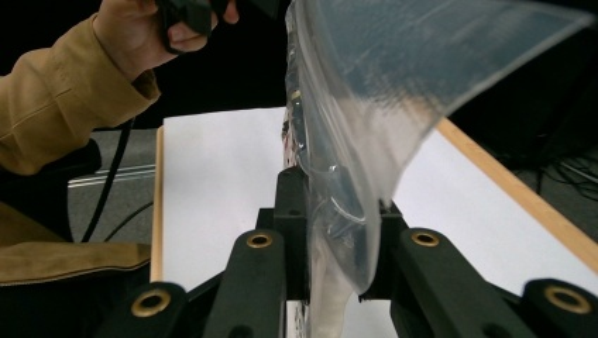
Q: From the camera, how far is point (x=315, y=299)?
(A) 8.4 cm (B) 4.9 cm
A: (A) 8.4 cm
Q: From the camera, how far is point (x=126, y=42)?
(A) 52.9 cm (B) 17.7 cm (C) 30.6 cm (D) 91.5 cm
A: (C) 30.6 cm
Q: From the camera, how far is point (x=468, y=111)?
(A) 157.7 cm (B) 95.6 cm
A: (A) 157.7 cm
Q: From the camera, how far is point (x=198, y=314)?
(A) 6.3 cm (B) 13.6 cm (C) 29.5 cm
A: (A) 6.3 cm
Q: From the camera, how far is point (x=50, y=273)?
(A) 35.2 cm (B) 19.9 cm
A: (A) 35.2 cm
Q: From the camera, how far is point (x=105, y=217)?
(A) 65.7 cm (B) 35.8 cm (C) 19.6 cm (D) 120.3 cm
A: (D) 120.3 cm
